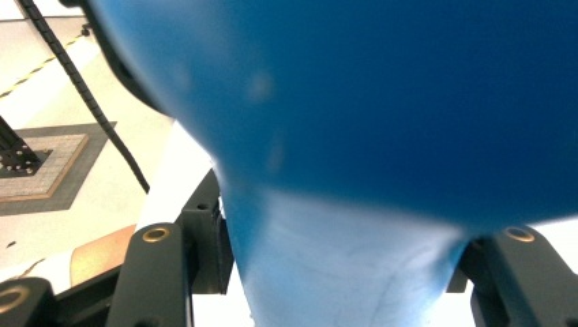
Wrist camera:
- What's the camera's distance to pixel (82,260)?
- ~37.7 centimetres.
- How far does the camera sit from pixel (424,255)?
- ~6.1 centimetres.
- Which one is closer to the lens, pixel (239,250) or pixel (56,160), in this image?
- Pixel (239,250).
- distance from camera to pixel (97,142)?
- ~112.4 centimetres.
- i need the depth for pixel (57,177)
- ~98.5 centimetres.
- How far does the camera sit from pixel (351,296)?
- ~6.9 centimetres.
- Tell me how far it is between pixel (424,255) and pixel (57,177).
- ~122.3 centimetres.
